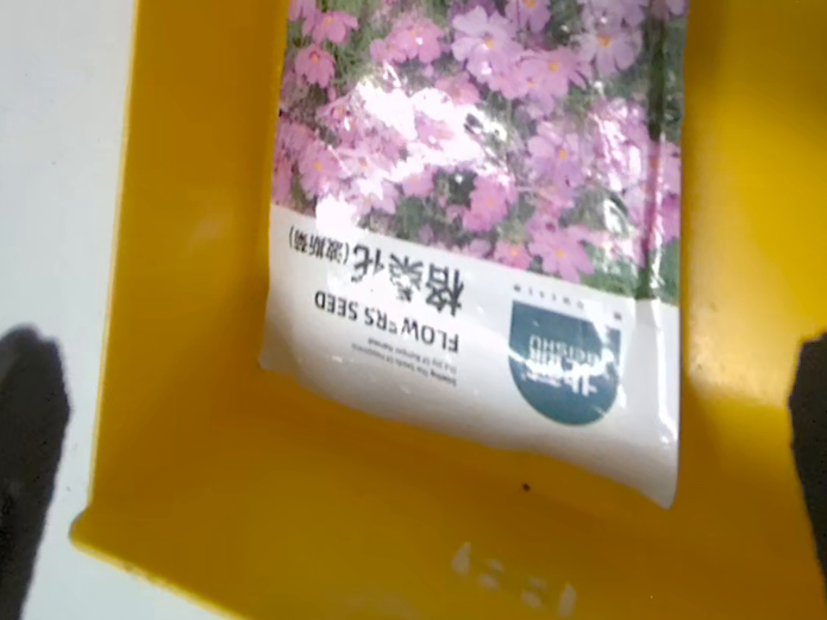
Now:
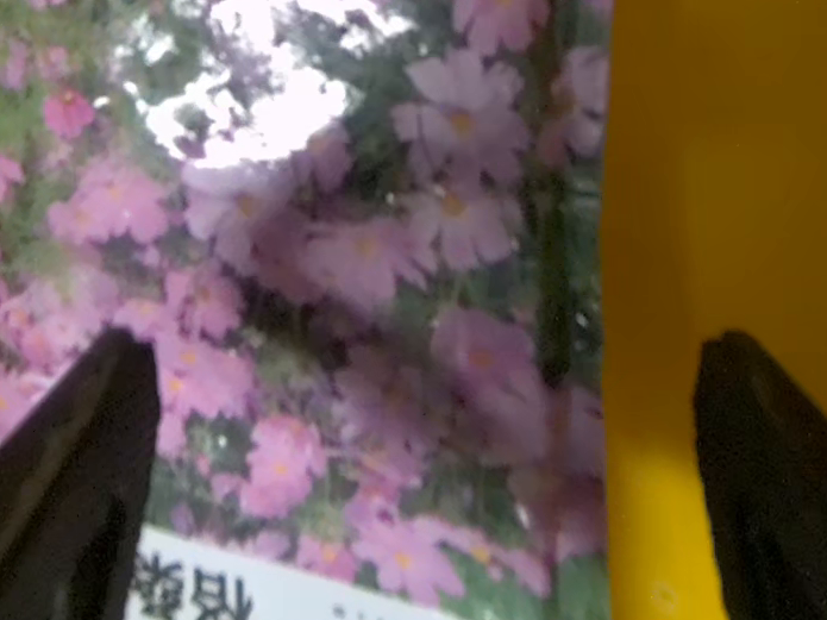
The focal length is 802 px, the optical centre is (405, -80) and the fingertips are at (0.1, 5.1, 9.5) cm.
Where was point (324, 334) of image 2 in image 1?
[524, 117]
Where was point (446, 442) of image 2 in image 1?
[590, 178]
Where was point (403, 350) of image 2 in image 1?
[569, 124]
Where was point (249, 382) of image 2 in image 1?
[476, 148]
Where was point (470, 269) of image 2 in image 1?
[611, 75]
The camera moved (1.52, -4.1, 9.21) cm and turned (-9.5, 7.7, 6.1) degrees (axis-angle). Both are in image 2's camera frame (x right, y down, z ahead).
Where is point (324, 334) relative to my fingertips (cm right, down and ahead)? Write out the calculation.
Same point in image 1: (524, 117)
Lens distortion: small
Without the rotation = (524, 117) rotated by (9.5, -7.7, -6.1) degrees = (426, -29)
Shift in y = -29 - 334 = -363 px
Pixels from centre = -29 - (-80) = 51 px
Depth = (focal length * move down - pixels from centre * move ahead) / shift = (802 * (-4.1) - 51 * 9.21) / (-363) = (-3288.2 - 469.71) / (-363) = -3757.91 / (-363) = 10.4 cm
Right of the camera ≈ -1.1 cm
Down from the camera ≈ 5.0 cm
From the fingertips = (right, down, depth) - fingertips = (-1.1, 5.0, 10.4) - (0.1, 5.1, 9.5) = (-1.2, -0.1, 0.9) cm
Between the fingers? maybe
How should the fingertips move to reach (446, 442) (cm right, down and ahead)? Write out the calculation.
Same point in image 1: (590, 178)
Lens distortion: small
Without the rotation = (590, 178) rotated by (9.5, -7.7, -6.1) degrees = (492, 19)
Shift in y = 19 - 442 = -423 px
Pixels from centre = 19 - (-80) = 99 px
Depth = (focal length * move down - pixels from centre * move ahead) / shift = (802 * (-4.1) - 99 * 9.21) / (-423) = (-3288.2 - 911.79) / (-423) = -4199.99 / (-423) = 9.9 cm
Right of the camera ≈ 0.5 cm
Down from the camera ≈ 6.0 cm
From the fingertips = (right, down, depth) - fingertips = (0.5, 6.0, 9.9) - (0.1, 5.1, 9.5) = (0.4, 0.9, 0.4) cm
Between the fingers? maybe
